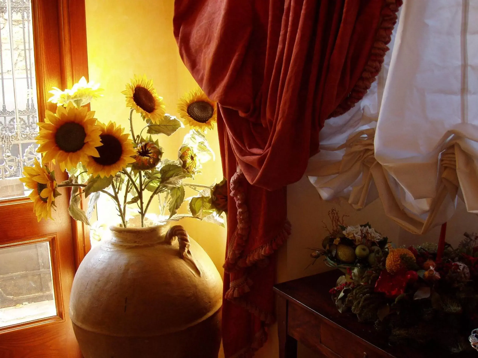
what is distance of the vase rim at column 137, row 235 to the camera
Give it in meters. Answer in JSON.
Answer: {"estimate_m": 2.35}
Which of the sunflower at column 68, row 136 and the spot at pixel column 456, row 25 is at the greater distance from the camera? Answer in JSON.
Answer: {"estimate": "sunflower at column 68, row 136"}
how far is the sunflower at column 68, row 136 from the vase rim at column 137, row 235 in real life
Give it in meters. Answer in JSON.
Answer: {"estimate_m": 0.44}
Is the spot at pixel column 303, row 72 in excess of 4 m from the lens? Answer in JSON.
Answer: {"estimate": false}
